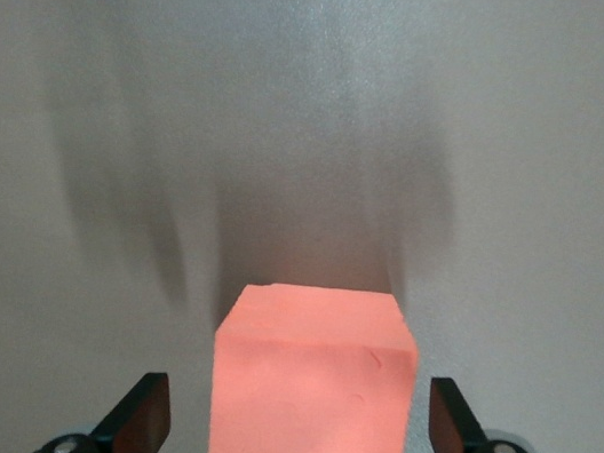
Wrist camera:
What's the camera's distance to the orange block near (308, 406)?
Approx. 14 centimetres.

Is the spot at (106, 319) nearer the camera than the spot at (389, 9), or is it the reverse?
The spot at (389, 9).

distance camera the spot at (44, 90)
Approx. 19 centimetres.

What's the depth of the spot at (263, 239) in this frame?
Approx. 19 centimetres.

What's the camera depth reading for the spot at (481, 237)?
Approx. 18 centimetres.

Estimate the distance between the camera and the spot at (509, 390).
Approx. 19 centimetres.

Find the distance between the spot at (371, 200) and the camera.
Approx. 18 centimetres.

